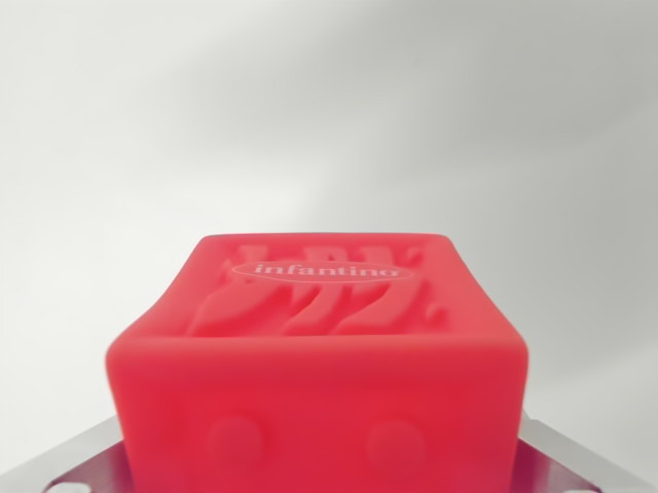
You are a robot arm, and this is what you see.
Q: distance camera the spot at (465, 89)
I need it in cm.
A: Looks like 23.1 cm.
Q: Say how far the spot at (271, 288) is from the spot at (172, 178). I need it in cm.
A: I get 18.0 cm.
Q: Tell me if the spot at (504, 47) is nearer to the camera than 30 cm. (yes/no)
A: yes
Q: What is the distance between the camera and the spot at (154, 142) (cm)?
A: The spot at (154, 142) sits about 23.9 cm away.
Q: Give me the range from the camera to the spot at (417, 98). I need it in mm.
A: I'd say 232 mm.
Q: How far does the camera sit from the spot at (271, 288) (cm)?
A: Somewhere near 8.1 cm.
